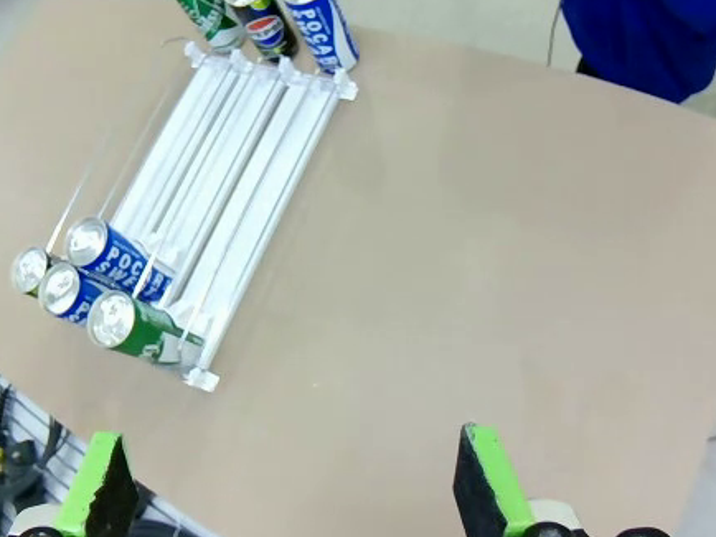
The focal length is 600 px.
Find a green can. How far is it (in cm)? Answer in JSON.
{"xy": [126, 325], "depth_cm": 50.3}
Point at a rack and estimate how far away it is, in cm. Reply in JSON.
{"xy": [202, 205], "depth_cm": 68.7}
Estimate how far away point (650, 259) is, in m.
0.506
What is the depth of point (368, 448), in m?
0.539
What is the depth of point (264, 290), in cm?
62.9
